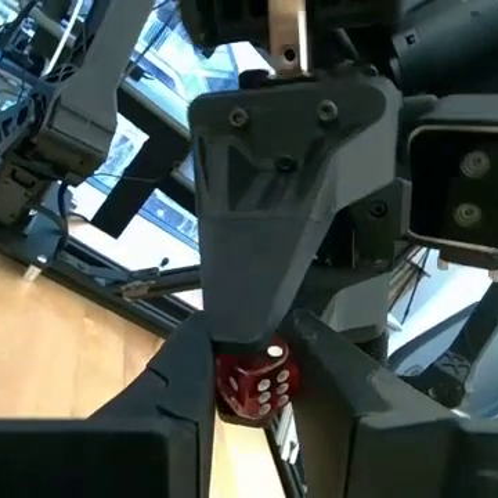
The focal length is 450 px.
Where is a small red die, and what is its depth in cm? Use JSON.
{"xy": [252, 385], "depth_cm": 8.5}
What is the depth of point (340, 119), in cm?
11.8
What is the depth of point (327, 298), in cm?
15.5
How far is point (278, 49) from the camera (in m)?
0.129
